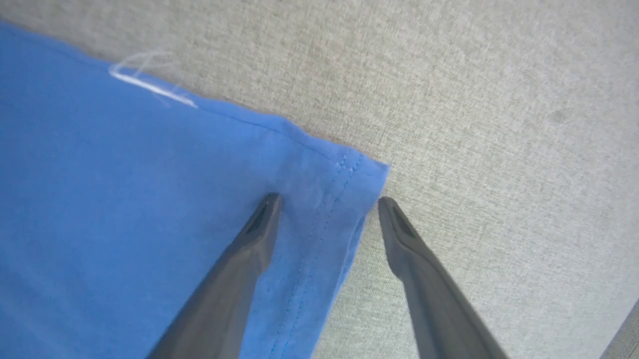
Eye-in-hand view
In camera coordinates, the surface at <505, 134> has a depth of 4 inches.
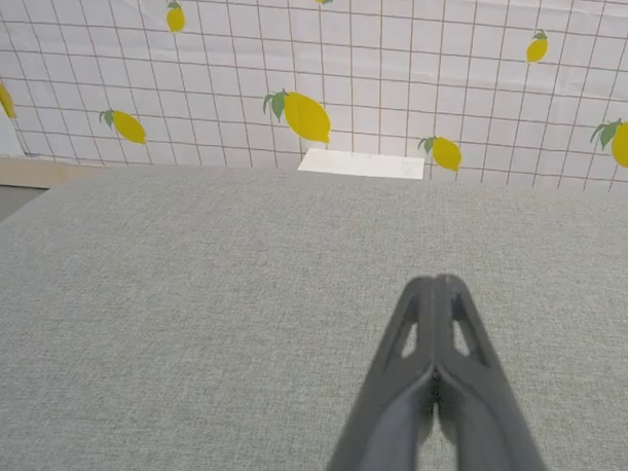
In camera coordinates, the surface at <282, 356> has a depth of 10 inches.
